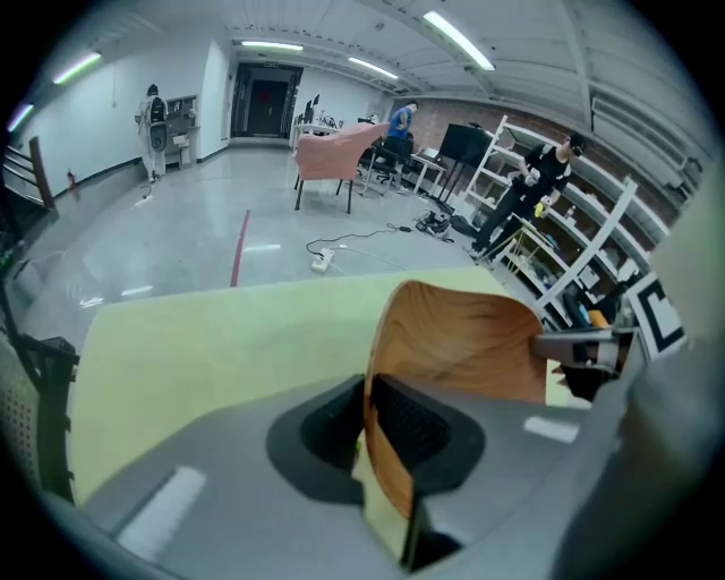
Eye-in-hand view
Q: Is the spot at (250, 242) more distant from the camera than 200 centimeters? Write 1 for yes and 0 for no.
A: 0
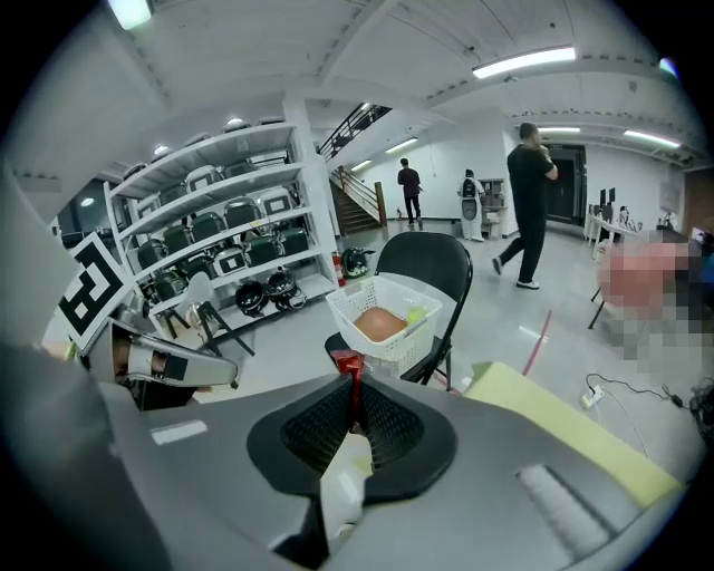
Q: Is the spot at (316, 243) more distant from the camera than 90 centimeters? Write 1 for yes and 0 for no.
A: 1
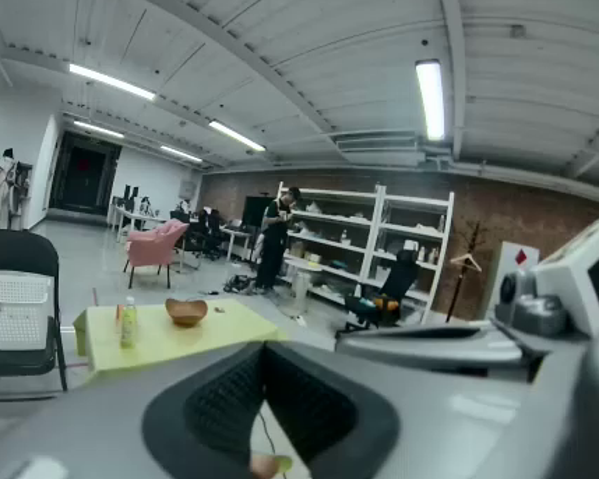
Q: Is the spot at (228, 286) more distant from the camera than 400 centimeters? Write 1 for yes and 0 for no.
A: 0
